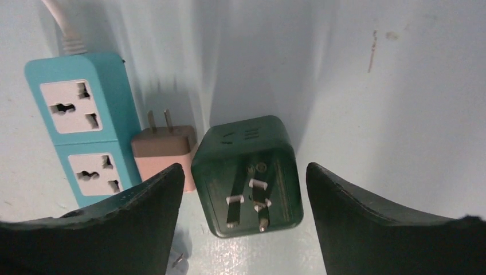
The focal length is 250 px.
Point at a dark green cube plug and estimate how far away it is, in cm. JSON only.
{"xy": [243, 168], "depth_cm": 13.0}
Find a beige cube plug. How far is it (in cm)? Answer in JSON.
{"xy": [164, 146], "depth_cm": 16.7}
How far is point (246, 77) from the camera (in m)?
0.171
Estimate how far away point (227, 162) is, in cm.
13.0
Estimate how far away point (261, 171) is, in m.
0.130
